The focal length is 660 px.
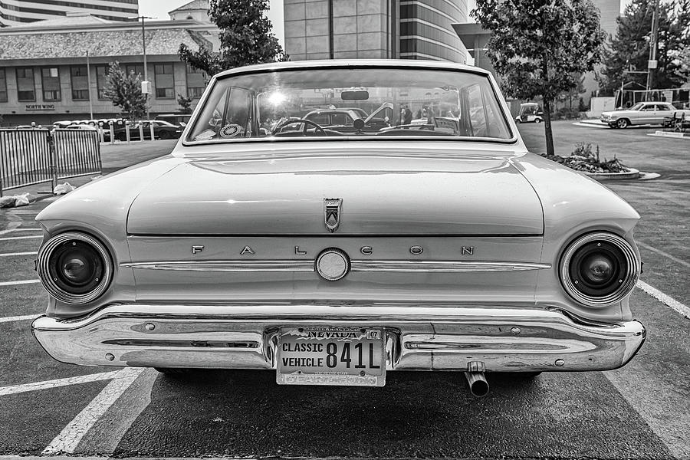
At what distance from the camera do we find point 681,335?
4.47 metres

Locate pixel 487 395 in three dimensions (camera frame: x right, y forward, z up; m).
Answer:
(0.76, 3.51, -0.88)

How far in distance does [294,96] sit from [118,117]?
73.0m

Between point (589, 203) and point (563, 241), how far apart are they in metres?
0.19

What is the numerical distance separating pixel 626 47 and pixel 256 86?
63.4 meters

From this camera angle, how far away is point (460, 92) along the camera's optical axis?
3982 mm

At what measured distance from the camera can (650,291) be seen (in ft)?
18.2

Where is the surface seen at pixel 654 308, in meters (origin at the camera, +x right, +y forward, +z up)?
(2.39, 5.07, -0.61)

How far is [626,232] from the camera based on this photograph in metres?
2.52

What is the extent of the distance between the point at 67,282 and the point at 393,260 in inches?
51.6

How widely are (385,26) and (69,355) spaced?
205 feet

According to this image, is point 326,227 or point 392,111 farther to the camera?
point 392,111

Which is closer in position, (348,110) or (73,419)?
(73,419)

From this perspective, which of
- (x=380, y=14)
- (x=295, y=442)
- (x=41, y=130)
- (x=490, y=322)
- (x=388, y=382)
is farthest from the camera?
(x=380, y=14)

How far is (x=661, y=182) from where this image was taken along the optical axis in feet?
46.2

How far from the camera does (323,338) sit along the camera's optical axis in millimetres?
2576

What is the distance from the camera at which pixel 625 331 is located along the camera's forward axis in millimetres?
2523

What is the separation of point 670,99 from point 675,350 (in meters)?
48.8

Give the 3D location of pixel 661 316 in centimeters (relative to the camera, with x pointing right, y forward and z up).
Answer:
(235, 488, -64)

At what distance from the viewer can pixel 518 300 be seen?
2.53 metres

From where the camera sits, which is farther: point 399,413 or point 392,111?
point 392,111

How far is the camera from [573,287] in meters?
2.54

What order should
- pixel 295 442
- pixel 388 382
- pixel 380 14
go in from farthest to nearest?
1. pixel 380 14
2. pixel 388 382
3. pixel 295 442
